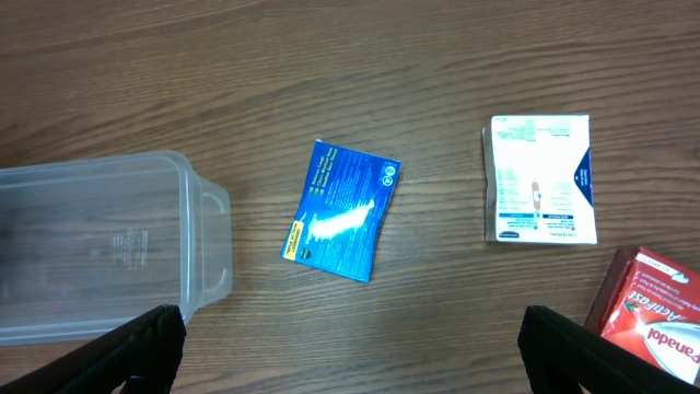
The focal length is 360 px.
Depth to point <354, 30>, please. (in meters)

The depth is 0.379 meters.

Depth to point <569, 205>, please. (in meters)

The depth is 0.288 meters.

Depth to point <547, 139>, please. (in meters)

The depth is 0.298 meters.

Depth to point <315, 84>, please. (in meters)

The depth is 0.373 meters.

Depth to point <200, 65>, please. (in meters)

The depth is 0.393 meters.

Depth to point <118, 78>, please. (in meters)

The depth is 0.402 meters.

